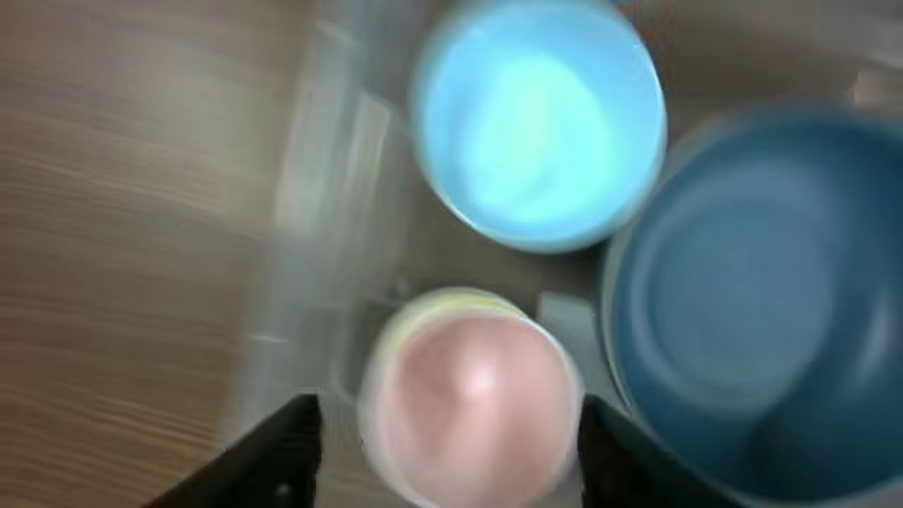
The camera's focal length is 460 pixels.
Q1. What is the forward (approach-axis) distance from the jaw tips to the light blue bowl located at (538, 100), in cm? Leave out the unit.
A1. 20.4

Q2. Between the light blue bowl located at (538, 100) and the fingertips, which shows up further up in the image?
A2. The light blue bowl located at (538, 100)

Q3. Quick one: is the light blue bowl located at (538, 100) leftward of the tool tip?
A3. No

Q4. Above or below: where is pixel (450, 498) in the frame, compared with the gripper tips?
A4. Below

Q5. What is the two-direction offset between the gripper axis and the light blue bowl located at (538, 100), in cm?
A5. right 4.9 and up 3.6

